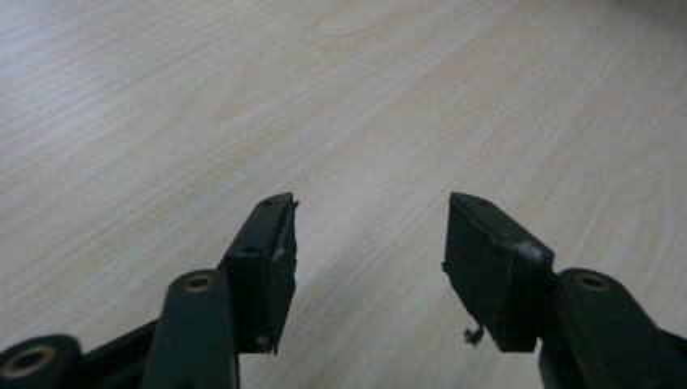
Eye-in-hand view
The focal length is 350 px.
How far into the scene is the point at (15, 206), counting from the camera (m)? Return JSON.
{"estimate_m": 0.142}
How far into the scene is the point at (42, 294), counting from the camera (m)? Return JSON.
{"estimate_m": 0.125}
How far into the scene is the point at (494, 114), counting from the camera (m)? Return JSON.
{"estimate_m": 0.197}
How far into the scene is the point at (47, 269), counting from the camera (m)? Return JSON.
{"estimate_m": 0.130}
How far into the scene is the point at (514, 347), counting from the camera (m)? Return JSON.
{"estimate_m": 0.075}
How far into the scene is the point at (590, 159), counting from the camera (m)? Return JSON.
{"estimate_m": 0.186}
